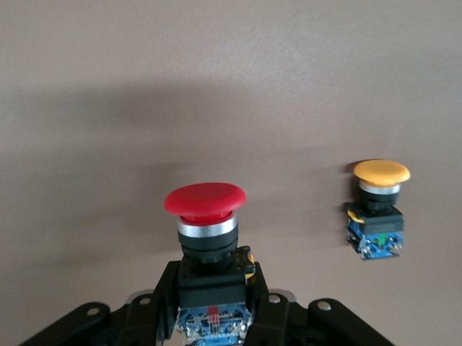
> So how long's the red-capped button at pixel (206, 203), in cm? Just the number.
3.7
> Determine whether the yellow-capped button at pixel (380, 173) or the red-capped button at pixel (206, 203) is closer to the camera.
red-capped button
